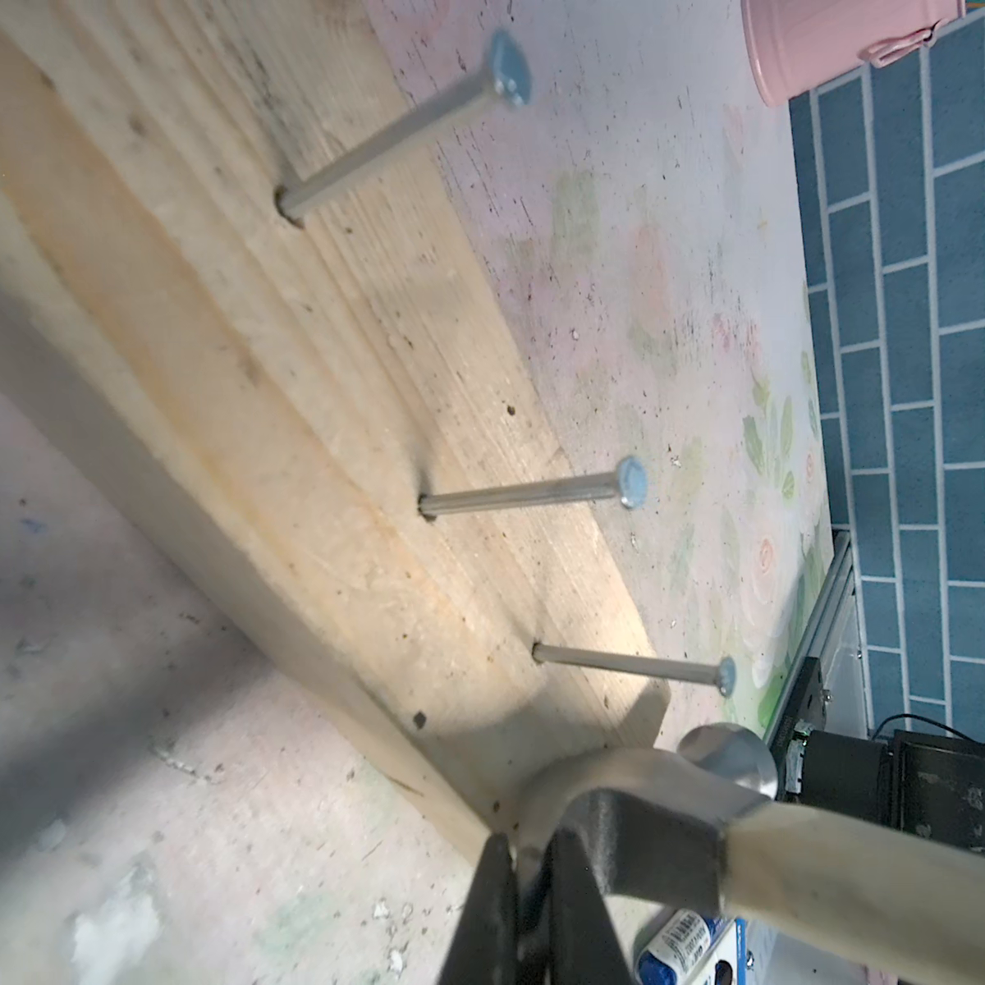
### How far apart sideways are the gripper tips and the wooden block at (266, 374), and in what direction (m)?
0.041 meters left

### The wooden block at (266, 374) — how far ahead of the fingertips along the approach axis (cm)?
2.4 centimeters

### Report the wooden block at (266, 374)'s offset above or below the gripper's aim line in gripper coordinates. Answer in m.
0.069 meters up

